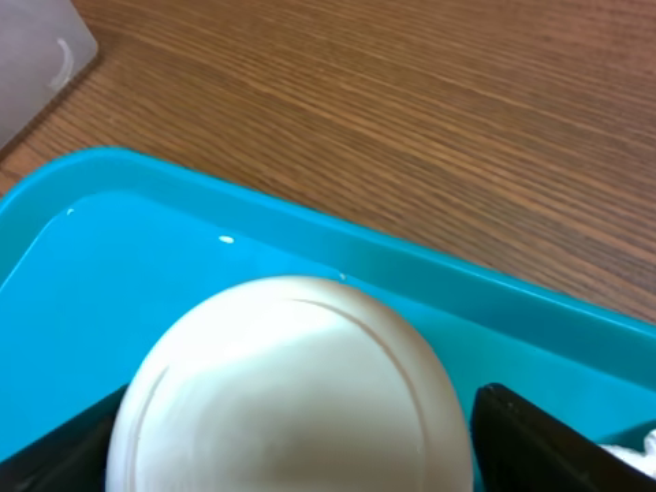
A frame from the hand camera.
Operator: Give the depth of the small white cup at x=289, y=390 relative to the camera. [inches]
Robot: In this image, the depth of the small white cup at x=289, y=390 is roughly 2.7 in.
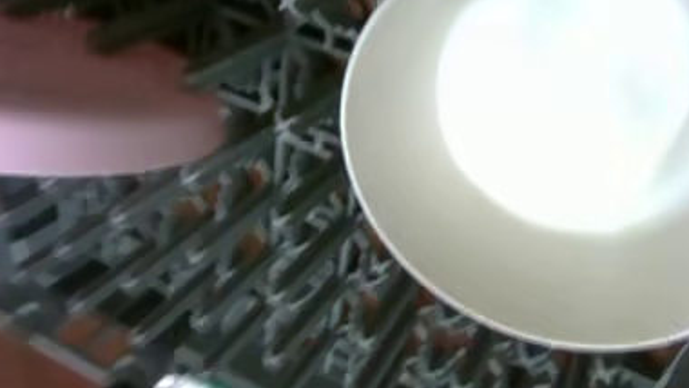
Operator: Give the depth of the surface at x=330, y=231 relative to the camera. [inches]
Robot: In this image, the depth of the surface at x=330, y=231 is roughly 13.8 in.
